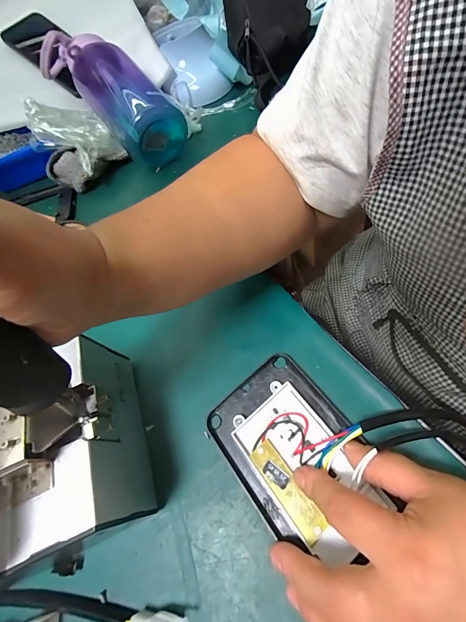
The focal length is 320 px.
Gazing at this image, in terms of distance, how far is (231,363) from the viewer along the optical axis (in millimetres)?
296

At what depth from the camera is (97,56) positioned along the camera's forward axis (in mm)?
402

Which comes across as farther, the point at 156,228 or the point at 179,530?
the point at 179,530

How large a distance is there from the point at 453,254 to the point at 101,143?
451 mm

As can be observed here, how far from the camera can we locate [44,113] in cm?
39.4

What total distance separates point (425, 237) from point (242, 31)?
43.4 cm

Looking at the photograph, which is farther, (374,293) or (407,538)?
(374,293)

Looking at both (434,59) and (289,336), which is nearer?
(434,59)

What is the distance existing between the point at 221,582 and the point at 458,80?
0.334 meters

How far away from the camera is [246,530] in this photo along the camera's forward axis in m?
0.247

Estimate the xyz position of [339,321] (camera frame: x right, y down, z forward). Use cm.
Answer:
(15.1, 1.0, 43.8)

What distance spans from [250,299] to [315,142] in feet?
0.508

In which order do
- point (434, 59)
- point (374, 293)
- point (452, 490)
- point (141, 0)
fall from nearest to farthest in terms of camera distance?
1. point (434, 59)
2. point (452, 490)
3. point (374, 293)
4. point (141, 0)

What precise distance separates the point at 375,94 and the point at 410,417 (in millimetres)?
223

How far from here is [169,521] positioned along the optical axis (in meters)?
0.263

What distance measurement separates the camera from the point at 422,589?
16.3cm

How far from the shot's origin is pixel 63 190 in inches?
17.95

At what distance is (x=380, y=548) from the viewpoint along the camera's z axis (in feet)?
0.578

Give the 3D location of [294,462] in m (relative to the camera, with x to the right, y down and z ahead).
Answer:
(0.047, 0.107, 0.246)

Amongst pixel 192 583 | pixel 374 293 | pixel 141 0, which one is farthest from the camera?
pixel 141 0

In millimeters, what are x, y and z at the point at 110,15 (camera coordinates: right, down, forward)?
(-233, -570, 547)

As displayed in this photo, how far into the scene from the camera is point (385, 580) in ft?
0.571

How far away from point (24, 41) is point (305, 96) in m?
0.578
